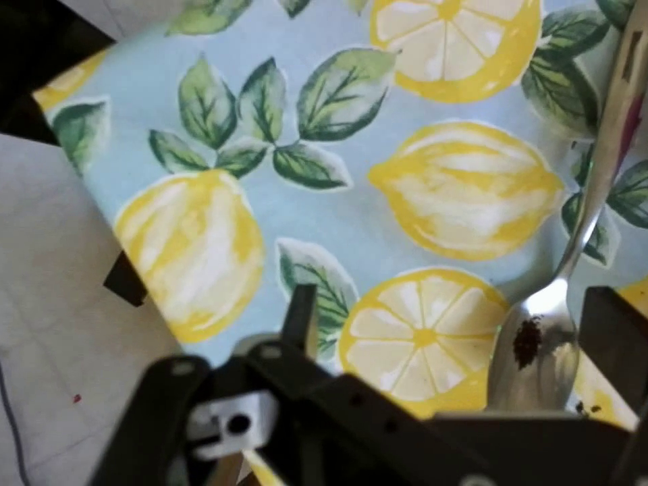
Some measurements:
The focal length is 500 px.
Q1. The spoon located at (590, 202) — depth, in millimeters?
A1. 218

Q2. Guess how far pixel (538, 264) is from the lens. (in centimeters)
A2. 22.2

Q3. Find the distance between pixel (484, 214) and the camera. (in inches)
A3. 8.8

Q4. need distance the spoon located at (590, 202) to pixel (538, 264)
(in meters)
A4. 0.037

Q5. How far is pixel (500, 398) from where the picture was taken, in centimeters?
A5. 21.9

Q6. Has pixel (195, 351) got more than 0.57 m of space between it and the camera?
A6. no

